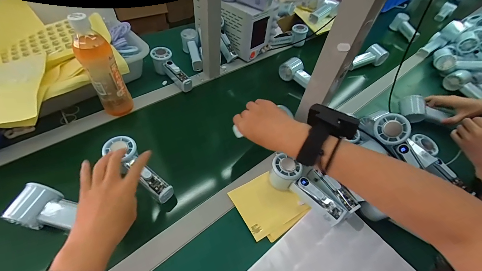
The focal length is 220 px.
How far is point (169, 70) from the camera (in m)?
0.59
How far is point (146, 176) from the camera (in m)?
0.40
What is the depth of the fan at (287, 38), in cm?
77.6
